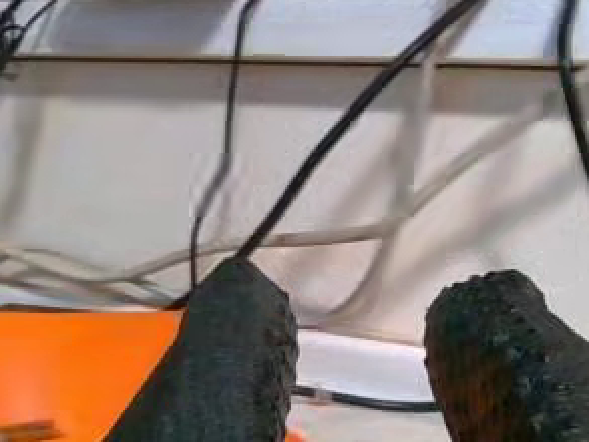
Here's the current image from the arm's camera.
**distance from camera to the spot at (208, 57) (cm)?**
49.6 cm

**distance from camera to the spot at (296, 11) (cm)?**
45.5 cm

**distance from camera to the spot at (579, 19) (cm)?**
38.9 cm

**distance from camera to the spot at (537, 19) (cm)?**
40.1 cm

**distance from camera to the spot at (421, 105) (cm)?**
41.2 cm

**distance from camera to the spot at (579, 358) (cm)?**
7.7 cm

